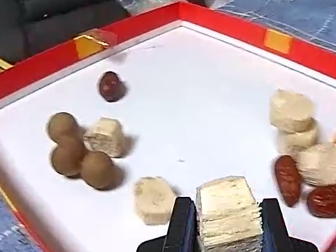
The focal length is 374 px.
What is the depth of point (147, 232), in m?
0.192
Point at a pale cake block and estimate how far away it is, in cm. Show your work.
Location: (227, 224)
Opposite edges: (197, 225), (262, 222)
Size in pixels = sqrt((262 - 197)^2 + (225 - 222)^2) = 65 px
Actual size ≈ 1.8 cm
Distance = focal length * actual size / size in pixels = 374 * 1.8 / 65 = 10.4 cm
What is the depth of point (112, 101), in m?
0.283
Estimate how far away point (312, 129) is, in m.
0.227
